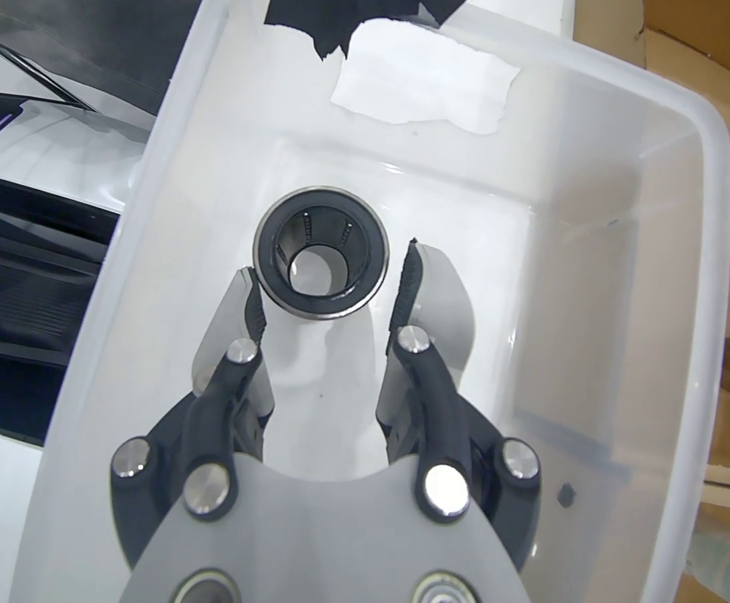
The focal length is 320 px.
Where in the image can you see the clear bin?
[183,164]

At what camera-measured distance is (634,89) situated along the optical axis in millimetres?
109

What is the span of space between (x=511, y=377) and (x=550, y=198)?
4.35 inches

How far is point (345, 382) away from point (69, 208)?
0.467 metres

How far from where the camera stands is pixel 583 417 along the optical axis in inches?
5.80

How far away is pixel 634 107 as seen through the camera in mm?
116

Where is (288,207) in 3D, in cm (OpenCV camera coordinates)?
(-3.2, -3.8, 12.4)

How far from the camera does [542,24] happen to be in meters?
0.216

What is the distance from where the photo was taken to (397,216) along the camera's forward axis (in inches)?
7.68

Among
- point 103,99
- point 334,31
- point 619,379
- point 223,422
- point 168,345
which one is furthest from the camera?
point 103,99

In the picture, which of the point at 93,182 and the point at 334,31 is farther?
the point at 93,182

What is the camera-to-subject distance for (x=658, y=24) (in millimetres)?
219

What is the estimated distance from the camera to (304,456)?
183 mm

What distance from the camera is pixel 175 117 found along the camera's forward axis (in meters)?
0.086

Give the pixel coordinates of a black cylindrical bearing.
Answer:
(358, 251)

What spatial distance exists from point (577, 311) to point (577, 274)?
0.065 feet

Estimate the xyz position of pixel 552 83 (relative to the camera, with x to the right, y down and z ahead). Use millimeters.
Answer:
(73, -84, 116)

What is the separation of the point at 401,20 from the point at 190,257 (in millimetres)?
149

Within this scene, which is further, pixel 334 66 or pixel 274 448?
pixel 274 448
